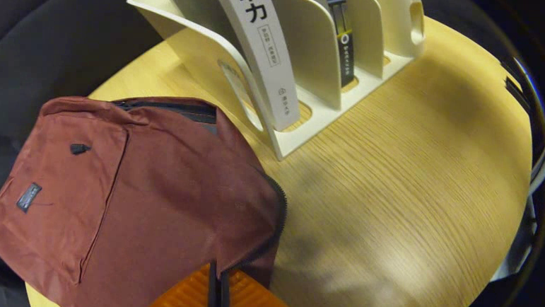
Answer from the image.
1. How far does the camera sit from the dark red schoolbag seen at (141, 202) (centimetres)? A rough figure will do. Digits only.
18
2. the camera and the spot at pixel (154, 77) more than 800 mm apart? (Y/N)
N
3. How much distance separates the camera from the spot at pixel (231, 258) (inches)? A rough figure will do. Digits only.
6
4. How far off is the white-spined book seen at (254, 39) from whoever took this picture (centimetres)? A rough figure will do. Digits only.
14
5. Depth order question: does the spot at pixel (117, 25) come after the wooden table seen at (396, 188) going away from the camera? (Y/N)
Y
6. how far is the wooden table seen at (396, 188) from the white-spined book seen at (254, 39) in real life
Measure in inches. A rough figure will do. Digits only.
7
